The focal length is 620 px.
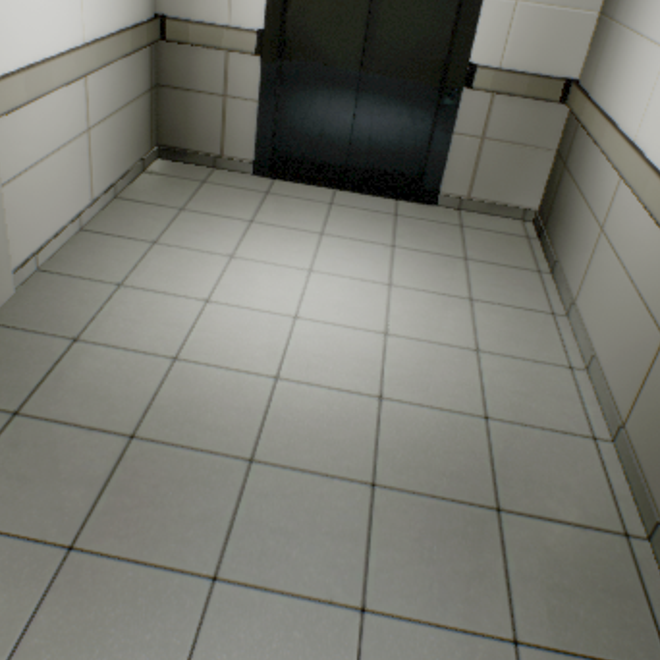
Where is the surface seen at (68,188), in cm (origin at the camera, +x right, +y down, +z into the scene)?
(-157, -87, 361)

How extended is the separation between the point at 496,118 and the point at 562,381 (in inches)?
82.6

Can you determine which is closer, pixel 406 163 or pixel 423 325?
pixel 423 325

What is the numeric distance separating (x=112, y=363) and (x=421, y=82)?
117 inches

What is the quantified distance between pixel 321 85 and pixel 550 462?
310 cm

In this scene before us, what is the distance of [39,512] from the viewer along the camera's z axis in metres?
2.35

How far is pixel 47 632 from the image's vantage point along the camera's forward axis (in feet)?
6.75

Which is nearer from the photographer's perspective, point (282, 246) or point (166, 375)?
point (166, 375)

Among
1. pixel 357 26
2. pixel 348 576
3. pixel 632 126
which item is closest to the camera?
pixel 348 576

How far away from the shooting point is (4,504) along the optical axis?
2.35 meters

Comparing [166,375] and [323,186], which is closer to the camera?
[166,375]

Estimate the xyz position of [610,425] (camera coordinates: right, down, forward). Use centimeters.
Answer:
(132, 41, 303)

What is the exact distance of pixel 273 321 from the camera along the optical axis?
3385mm

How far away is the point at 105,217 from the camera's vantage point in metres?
4.04

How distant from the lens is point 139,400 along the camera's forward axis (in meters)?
2.82

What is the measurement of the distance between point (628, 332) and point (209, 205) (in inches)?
111

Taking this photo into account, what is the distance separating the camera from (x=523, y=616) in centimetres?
229

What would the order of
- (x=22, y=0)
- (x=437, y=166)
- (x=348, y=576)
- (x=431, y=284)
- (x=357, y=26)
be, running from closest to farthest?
(x=348, y=576), (x=22, y=0), (x=431, y=284), (x=357, y=26), (x=437, y=166)

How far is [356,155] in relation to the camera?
4793 mm

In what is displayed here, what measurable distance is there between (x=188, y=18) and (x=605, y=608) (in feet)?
13.8

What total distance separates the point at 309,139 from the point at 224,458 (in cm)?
294

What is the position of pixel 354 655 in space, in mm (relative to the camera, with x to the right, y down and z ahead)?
(74, 967, 2126)

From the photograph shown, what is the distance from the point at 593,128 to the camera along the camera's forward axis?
11.7 feet
